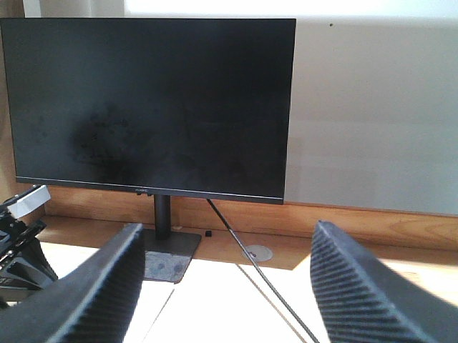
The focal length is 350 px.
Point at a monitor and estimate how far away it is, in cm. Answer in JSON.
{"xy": [150, 106], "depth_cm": 65.3}
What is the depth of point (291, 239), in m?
0.860
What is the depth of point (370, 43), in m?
1.258
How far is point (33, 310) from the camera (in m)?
0.067
